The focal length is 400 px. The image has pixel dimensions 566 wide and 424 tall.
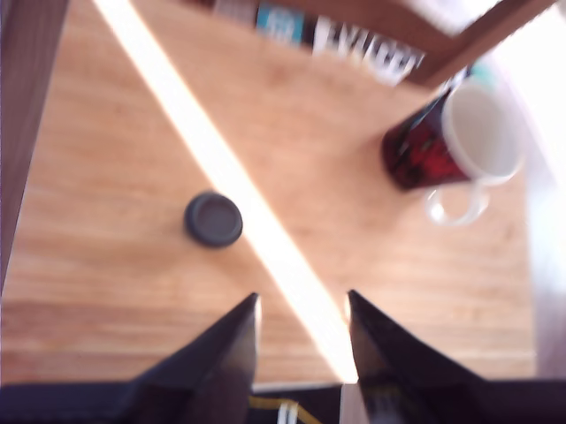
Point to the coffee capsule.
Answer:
[213,219]

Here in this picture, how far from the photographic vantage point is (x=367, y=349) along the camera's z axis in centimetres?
10.5

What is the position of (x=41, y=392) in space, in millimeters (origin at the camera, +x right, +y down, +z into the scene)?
(-35, 26, 58)

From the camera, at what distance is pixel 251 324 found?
0.116 meters

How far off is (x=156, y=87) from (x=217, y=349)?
22.7 cm

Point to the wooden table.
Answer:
[116,177]

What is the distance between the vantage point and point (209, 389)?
0.084m

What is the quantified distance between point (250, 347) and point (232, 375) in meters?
0.018

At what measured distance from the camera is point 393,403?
8.9cm

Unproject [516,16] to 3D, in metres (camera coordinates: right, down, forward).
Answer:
(0.238, -0.202, 0.416)

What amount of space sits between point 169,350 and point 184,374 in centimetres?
18.9

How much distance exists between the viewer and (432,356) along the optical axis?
8.8 cm

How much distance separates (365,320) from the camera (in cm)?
10.7

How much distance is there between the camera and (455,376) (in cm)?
7.7

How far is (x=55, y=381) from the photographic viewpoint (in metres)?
0.227
